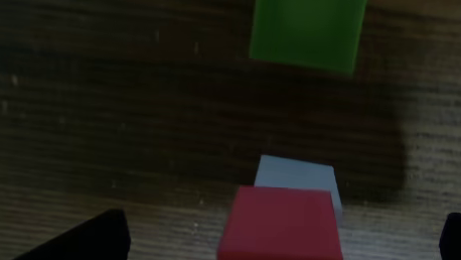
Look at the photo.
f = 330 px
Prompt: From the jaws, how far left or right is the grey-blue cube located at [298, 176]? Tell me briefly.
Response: 5 mm to the right, more or less.

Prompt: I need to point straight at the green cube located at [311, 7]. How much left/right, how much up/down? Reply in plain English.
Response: 6 mm to the right and 63 mm up, then it's aligned.

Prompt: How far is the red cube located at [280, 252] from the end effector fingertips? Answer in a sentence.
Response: Distance is 32 mm.

